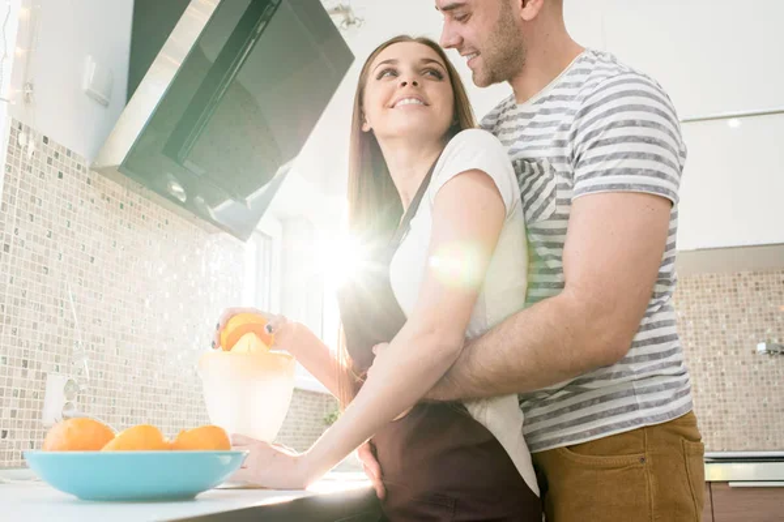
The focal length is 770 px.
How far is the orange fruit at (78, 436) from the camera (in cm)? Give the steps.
Edge pixels: (46, 434), (115, 433)
Real size ~ 6.9 cm
Size in pixels = sqrt((115 - 46)**2 + (434 - 433)**2) = 69 px
Distance from the camera = focal length * real size / size in pixels = 770 * 6.9 / 69 = 77.0 cm
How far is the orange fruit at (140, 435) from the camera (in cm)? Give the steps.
Edge pixels: (103, 447), (170, 447)
Real size ~ 6.7 cm
Size in pixels = 170 - 103 = 67 px
Distance from the camera = focal length * real size / size in pixels = 770 * 6.7 / 67 = 77.0 cm
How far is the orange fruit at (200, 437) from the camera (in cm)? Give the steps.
Edge pixels: (171, 442), (230, 442)
Real size ~ 6.2 cm
Size in pixels = 230 - 171 = 59 px
Distance from the camera = focal length * real size / size in pixels = 770 * 6.2 / 59 = 80.9 cm
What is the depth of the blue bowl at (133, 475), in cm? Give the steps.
Edge pixels: (26, 463), (242, 463)
Real size ~ 20.8 cm
Size in pixels = 242 - 26 = 216 px
Distance from the camera = focal length * real size / size in pixels = 770 * 20.8 / 216 = 74.1 cm
